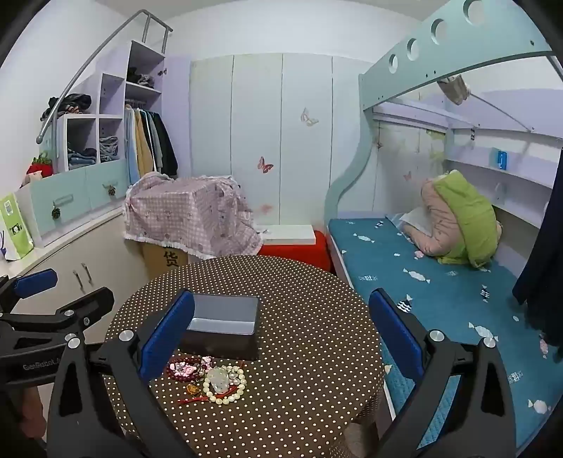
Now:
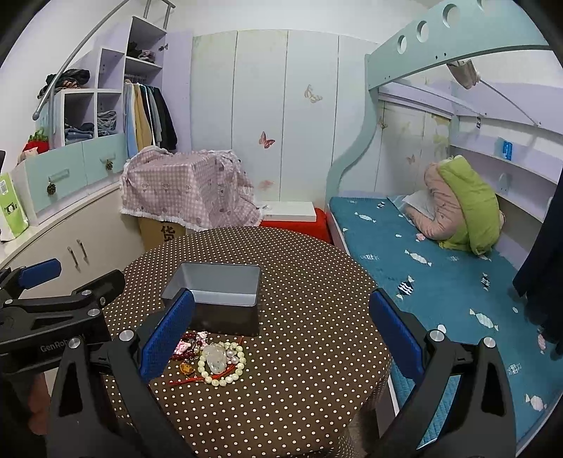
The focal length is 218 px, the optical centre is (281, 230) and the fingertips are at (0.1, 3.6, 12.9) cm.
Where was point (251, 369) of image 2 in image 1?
[251, 389]
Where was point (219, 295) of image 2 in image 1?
[220, 323]
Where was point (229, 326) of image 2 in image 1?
[230, 351]
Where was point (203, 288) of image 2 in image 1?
[205, 316]
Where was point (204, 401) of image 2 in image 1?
[209, 417]
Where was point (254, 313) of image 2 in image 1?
[253, 339]
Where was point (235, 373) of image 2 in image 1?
[236, 393]
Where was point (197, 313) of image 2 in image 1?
[200, 339]
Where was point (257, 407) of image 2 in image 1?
[256, 422]
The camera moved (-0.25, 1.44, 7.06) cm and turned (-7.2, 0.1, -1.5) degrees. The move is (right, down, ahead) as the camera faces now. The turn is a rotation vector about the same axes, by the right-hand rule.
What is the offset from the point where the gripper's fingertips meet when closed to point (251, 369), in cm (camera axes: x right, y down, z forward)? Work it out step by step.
Match in image 1: (251, 389)
Lens distortion: too large to triangulate
Depth ~ 24.7 cm
Right of the camera ~ -4.0 cm
Down from the camera ~ 18.7 cm
From the fingertips = (right, down, depth) - fingertips = (-4.0, 18.7, 24.7) - (0.1, 3.6, 12.9) = (-4.1, 15.1, 11.8) cm
Would closing now pinch that exact spot? no
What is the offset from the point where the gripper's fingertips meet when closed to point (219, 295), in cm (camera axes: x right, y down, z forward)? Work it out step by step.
Match in image 1: (220, 323)
Lens distortion: too large to triangulate
Depth ~ 28.2 cm
Right of the camera ~ -8.4 cm
Down from the camera ~ 9.0 cm
From the fingertips = (right, down, depth) - fingertips = (-8.4, 9.0, 28.2) - (0.1, 3.6, 12.9) = (-8.5, 5.4, 15.3) cm
Would closing now pinch that exact spot? no
